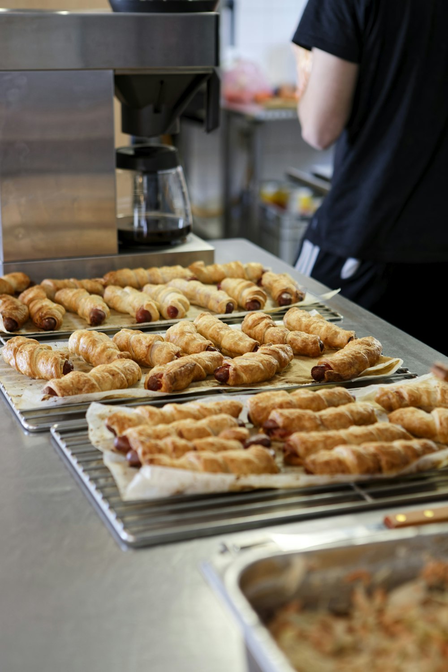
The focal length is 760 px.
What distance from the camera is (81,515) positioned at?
0.98 m

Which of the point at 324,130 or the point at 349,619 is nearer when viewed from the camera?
the point at 349,619

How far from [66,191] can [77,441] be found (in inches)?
37.9

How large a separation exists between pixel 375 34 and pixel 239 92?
3.50m

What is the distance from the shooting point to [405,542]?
818 mm

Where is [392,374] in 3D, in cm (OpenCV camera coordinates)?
(31, 7, 141)

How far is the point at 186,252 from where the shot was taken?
2.07m

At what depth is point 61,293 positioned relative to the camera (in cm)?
177

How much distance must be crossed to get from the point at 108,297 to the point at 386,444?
2.97 feet

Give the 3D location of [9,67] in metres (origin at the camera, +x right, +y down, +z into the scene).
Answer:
(-0.49, -0.61, 1.75)

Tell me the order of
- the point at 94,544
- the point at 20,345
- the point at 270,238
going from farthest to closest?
the point at 270,238 → the point at 20,345 → the point at 94,544

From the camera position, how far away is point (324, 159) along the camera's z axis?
604 centimetres

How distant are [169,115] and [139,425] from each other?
117cm

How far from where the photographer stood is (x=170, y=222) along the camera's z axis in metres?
2.08

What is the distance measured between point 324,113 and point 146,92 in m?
0.52

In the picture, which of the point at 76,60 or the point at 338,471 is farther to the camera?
the point at 76,60

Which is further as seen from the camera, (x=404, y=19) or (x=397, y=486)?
(x=404, y=19)

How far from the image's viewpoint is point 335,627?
721 mm

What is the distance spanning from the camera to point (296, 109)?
5.07m

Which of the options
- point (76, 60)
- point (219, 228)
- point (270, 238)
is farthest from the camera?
point (219, 228)

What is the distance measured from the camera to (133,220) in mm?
2068

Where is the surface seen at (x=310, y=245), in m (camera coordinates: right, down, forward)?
(0.27, -0.28, 2.39)

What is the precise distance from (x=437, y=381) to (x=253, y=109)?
413cm
